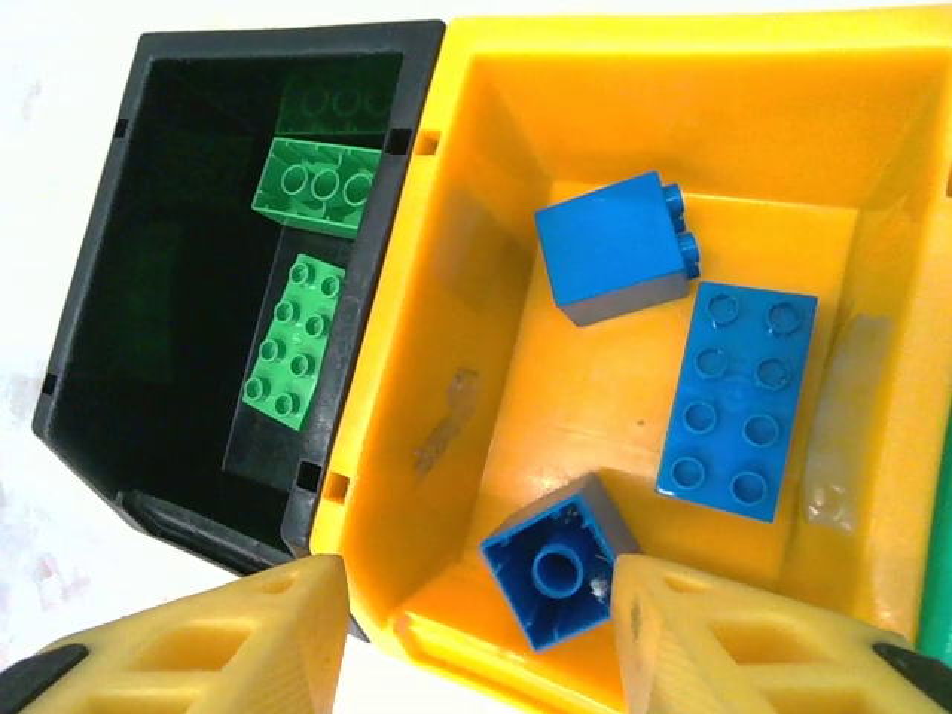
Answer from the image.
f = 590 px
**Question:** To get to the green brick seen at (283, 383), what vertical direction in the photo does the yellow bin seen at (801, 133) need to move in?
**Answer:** down

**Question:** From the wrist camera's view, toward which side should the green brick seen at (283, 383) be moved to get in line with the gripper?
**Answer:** right

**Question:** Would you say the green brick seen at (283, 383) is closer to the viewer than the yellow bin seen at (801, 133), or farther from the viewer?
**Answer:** farther

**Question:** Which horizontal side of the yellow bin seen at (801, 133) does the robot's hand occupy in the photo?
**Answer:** left

